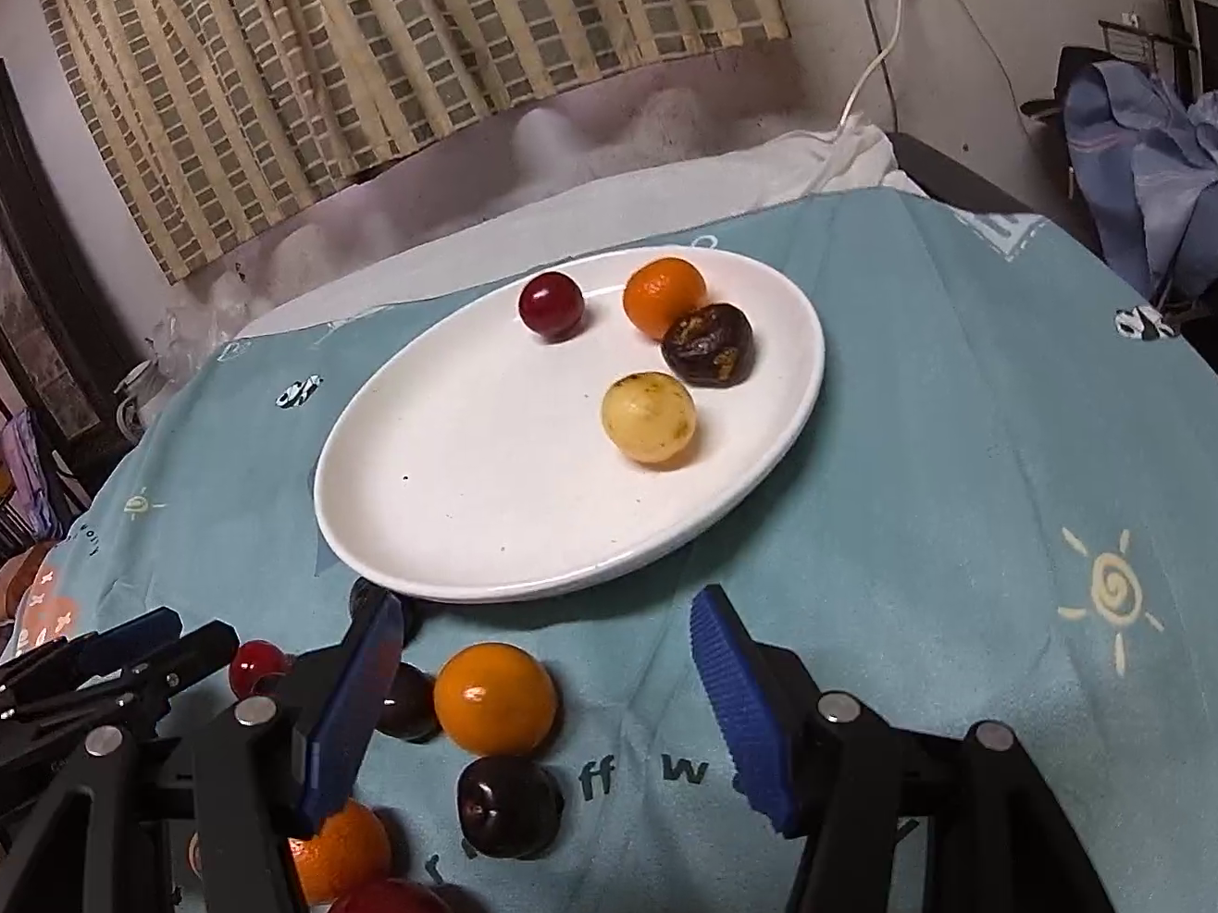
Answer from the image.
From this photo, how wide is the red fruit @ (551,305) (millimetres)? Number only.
43

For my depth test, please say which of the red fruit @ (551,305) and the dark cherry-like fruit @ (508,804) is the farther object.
red fruit

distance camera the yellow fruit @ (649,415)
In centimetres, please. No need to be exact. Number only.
22

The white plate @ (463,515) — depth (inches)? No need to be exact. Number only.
10

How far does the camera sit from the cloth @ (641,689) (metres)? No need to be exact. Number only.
0.16

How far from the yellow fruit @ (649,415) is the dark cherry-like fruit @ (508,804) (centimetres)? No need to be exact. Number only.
15

